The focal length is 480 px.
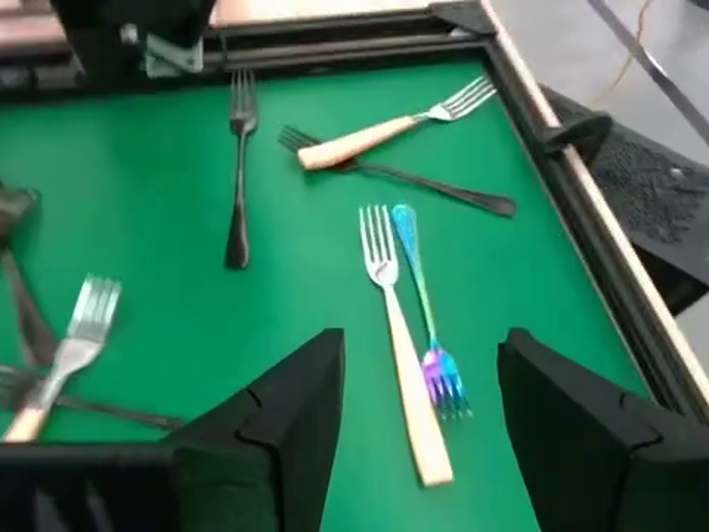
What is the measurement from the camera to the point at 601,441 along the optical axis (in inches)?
2.50

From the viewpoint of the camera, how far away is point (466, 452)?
0.969 ft

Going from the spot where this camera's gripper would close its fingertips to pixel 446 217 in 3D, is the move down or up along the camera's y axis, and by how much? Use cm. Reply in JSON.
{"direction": "up", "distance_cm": 5.9}

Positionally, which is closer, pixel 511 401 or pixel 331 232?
pixel 511 401

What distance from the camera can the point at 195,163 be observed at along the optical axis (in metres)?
0.422

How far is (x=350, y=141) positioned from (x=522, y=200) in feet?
0.514

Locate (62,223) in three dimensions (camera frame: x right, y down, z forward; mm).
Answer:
(-228, -33, 383)

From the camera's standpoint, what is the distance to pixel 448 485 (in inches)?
11.24

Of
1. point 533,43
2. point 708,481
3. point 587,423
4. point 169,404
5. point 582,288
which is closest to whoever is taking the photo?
point 708,481

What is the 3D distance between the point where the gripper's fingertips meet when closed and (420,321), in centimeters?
23.8

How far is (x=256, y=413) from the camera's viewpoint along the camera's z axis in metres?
0.068

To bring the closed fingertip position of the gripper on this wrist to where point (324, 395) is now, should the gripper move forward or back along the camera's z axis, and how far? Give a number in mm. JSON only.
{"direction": "back", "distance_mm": 25}

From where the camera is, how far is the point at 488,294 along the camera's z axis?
356 mm

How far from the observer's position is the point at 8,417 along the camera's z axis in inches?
11.90

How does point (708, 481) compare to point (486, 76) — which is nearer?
point (708, 481)

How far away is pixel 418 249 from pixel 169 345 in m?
0.194

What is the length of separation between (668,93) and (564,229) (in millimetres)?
1960

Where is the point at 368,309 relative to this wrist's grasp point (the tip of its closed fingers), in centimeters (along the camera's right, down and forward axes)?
(-0.4, 1.2, 24.0)

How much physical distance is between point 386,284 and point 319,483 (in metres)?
0.276

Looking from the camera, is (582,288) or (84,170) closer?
(582,288)

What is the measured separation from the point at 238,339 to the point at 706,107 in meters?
2.210

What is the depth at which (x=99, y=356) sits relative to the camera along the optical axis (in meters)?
0.325

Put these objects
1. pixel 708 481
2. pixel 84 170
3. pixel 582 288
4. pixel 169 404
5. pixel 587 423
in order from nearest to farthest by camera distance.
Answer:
pixel 708 481, pixel 587 423, pixel 169 404, pixel 582 288, pixel 84 170

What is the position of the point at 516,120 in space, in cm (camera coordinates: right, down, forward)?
(15.5, -13.9, 45.5)

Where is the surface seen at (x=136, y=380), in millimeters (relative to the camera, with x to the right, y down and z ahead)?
(-141, 75, 317)

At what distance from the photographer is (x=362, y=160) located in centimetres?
42.8

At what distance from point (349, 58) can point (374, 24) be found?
0.064m
